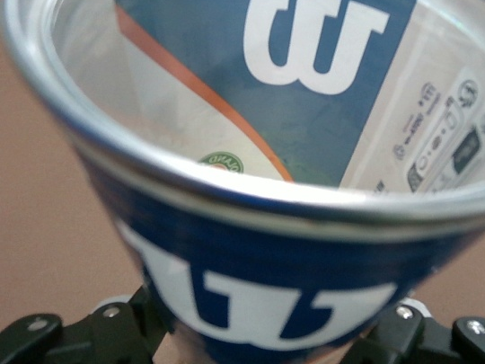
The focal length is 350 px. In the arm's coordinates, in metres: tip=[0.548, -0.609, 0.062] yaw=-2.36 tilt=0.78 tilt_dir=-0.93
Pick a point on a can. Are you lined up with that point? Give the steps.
Can: pixel (279, 157)
Going straight down, the gripper lands at: (259, 317)
Gap right in the image ≈ 0.003 m
Gap up in the image ≈ 0.065 m
Image right, in the arm's axes = (cos(yaw), sin(yaw)) = (cos(-2.36), sin(-2.36)) = (-0.710, -0.704)
Image up, in the arm's axes = (-sin(yaw), cos(yaw)) = (0.704, -0.710)
Move = gap right · image right + gap up · image up = 0.003 · (-0.710, -0.704) + 0.065 · (0.704, -0.710) = (0.044, -0.048) m
Target = tip + move = (0.548, -0.609) + (0.044, -0.048) = (0.592, -0.657) m
Distance to move = √(0.044² + (-0.048)²) = 0.065 m
Lined up (within 0.02 m)? 0.065 ≥ 0.02, so no
